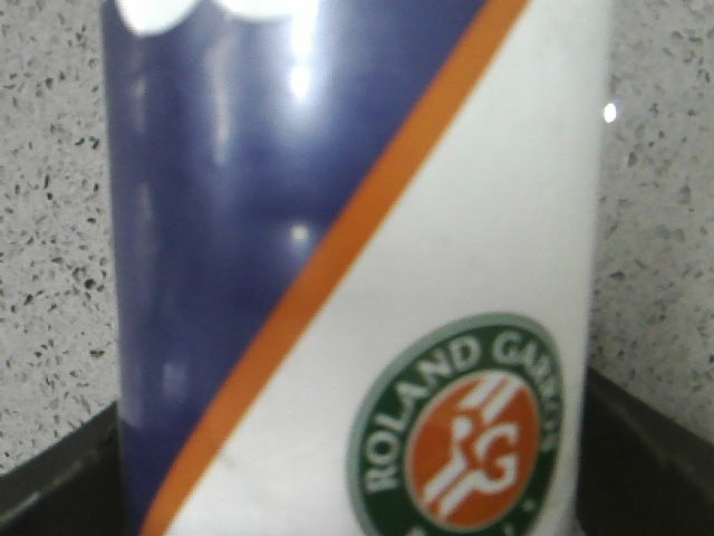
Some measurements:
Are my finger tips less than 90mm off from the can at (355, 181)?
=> Yes.
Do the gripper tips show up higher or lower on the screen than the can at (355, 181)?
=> Lower.
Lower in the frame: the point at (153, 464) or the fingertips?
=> The point at (153, 464).
